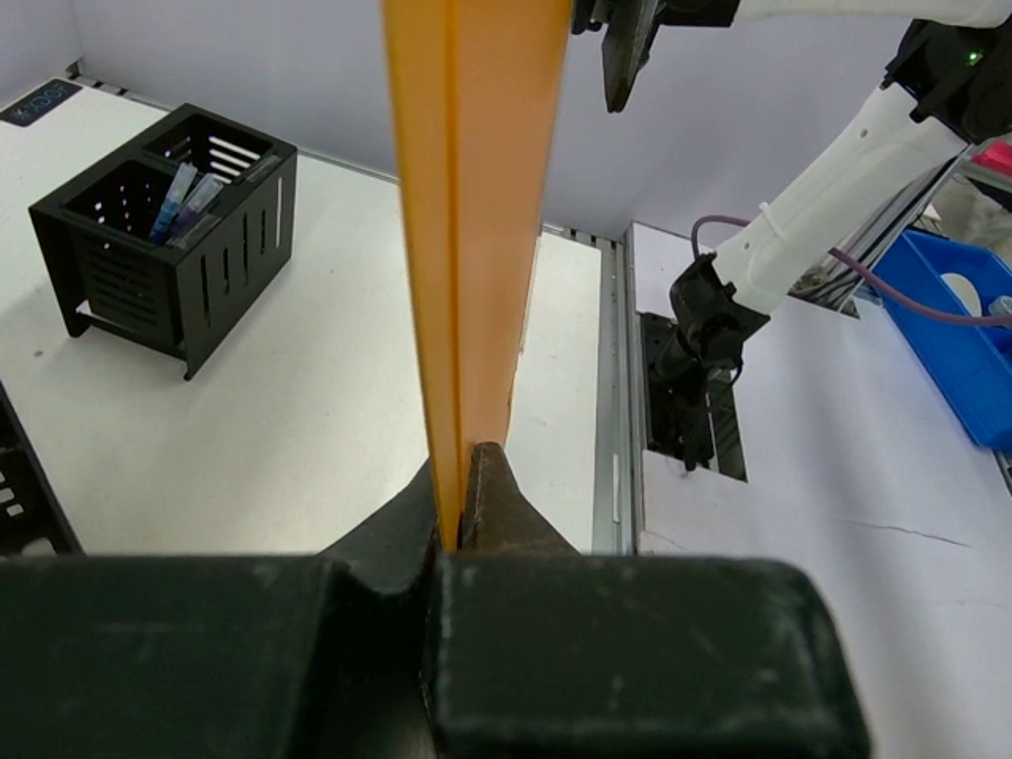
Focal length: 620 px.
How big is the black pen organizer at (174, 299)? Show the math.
True size ≈ 23.0 cm
Edge pixels: (75, 336), (245, 128)
Apparent size = sqrt((245 - 75)^2 + (336 - 128)^2) = 269 px
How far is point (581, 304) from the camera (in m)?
0.734
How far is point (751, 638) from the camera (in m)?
0.031
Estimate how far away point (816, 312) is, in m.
0.867
